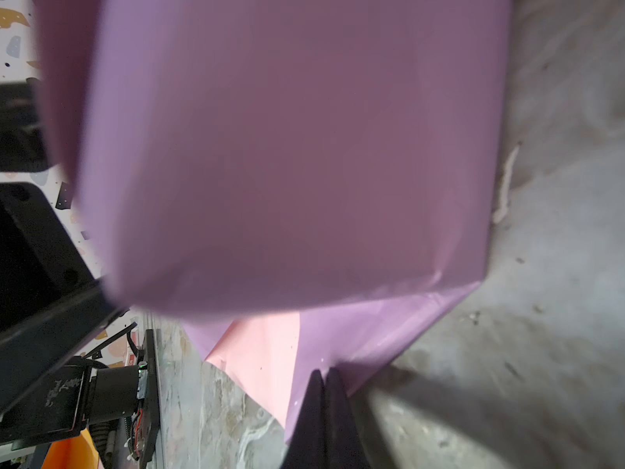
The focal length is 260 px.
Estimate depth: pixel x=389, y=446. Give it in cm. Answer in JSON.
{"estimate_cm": 8.0}
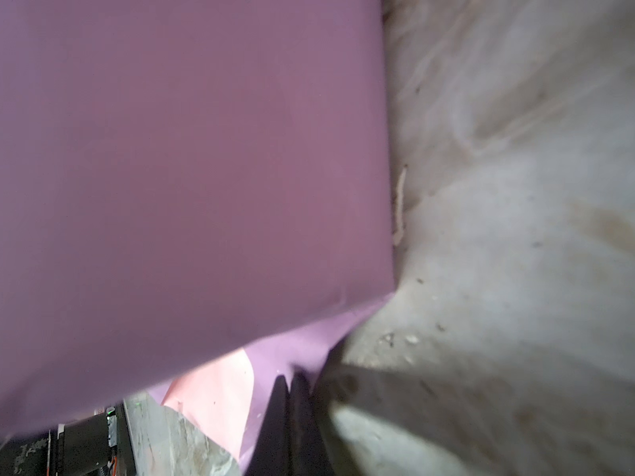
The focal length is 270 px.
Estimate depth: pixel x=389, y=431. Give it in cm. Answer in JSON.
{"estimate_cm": 7.4}
